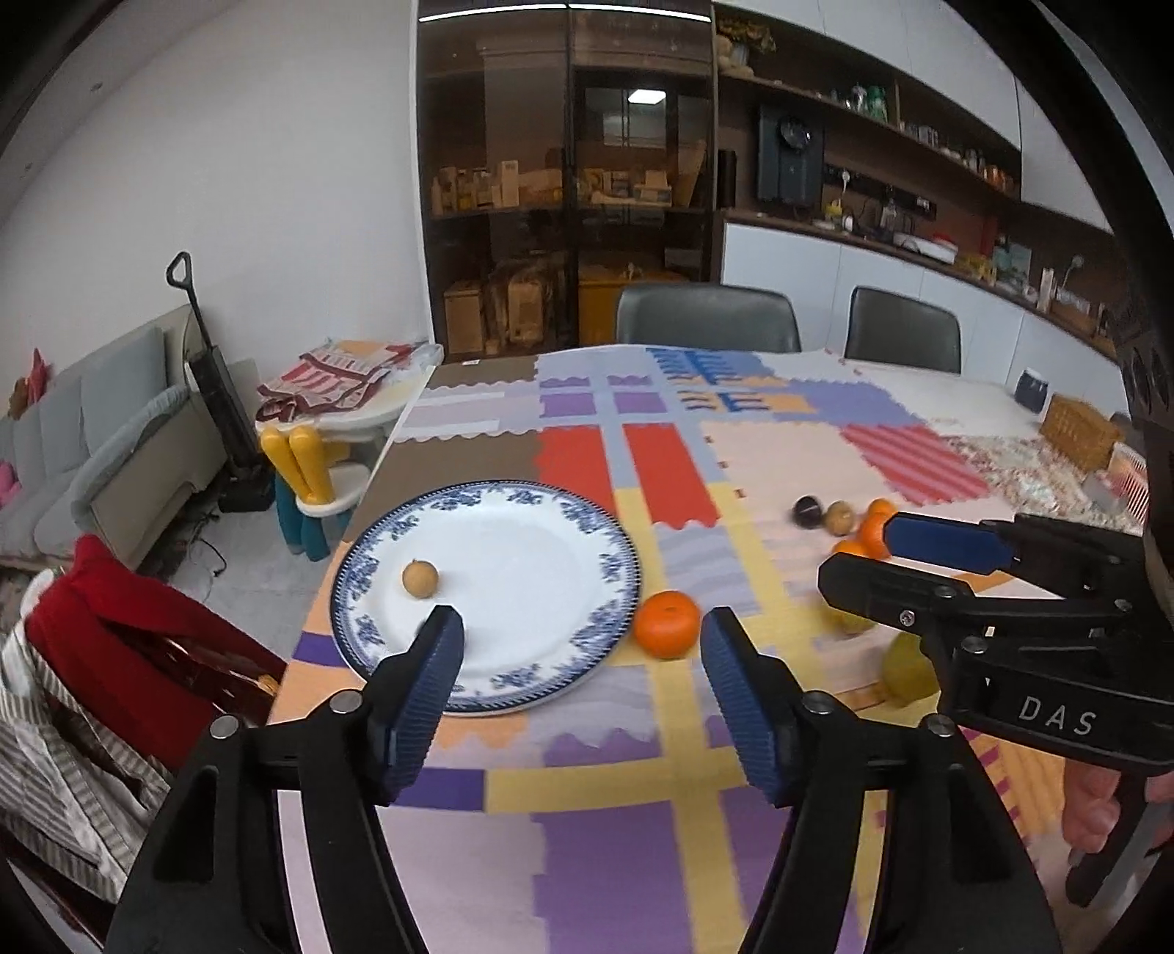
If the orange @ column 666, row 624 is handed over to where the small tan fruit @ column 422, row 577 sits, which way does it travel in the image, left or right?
left

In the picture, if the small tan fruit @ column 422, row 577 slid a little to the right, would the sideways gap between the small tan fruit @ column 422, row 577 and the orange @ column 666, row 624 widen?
no

